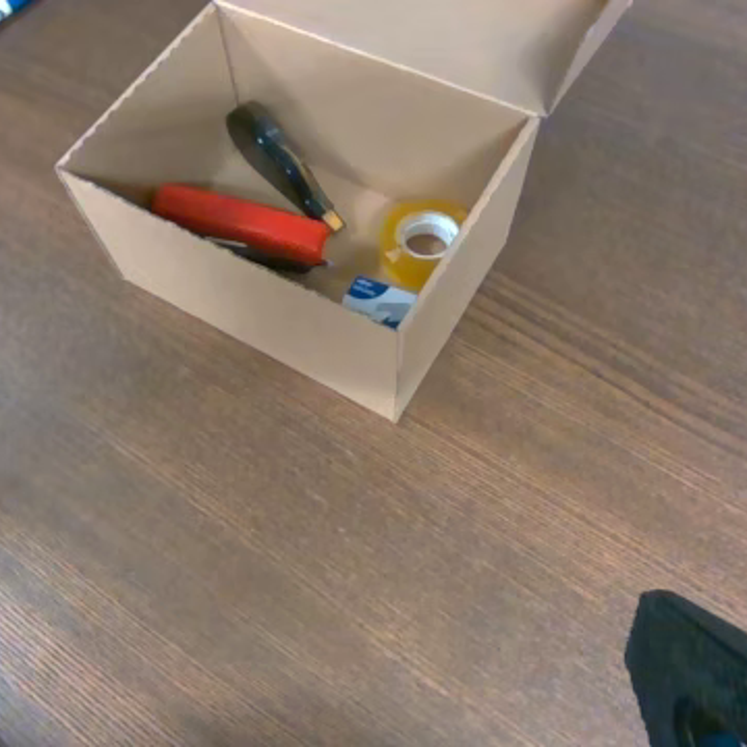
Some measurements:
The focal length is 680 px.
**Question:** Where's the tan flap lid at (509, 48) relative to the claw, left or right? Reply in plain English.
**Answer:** To grasp the tan flap lid at (509, 48), the jaws have to slide right.

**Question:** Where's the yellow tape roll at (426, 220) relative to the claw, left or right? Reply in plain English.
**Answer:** To grasp the yellow tape roll at (426, 220), the jaws have to slide right.

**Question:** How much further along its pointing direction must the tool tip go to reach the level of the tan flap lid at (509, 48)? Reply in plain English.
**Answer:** Looking down the gripper's axis, the fingertips are behind the tan flap lid at (509, 48) by 30.7 cm.

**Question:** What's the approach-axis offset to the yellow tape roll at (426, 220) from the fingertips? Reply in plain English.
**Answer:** The along-axis distance from the fingertips to the yellow tape roll at (426, 220) works out to 32.6 cm.

